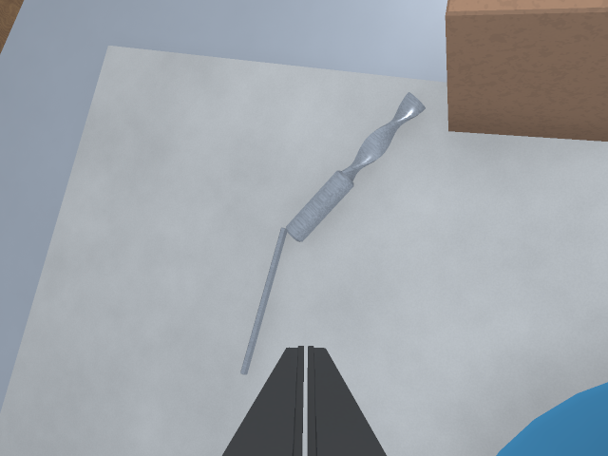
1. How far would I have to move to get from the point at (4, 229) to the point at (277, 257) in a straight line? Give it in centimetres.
My estimate is 22.5cm.
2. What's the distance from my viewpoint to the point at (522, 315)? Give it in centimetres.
Estimated at 19.0cm.
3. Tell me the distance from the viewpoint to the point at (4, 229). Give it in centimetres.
Looks like 31.5cm.
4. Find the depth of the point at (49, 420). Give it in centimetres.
I'd estimate 27.5cm.
